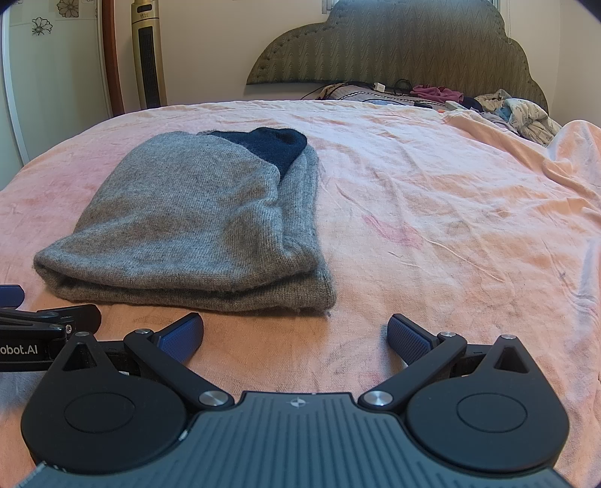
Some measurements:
In this image, is the tower fan at x=148, y=56 over 0.5 m away from the camera?

Yes.

Is it the padded green headboard at x=394, y=49 or the bedspread at x=469, y=225 that's farther from the camera? Use a full sentence.

Between the bedspread at x=469, y=225 and the padded green headboard at x=394, y=49, the one that lies farther from the camera is the padded green headboard.

Depth of the surface at x=275, y=166 from the viewer? Use a full sentence.

The distance from the camera to the surface at x=275, y=166 comes out to 0.220 m.

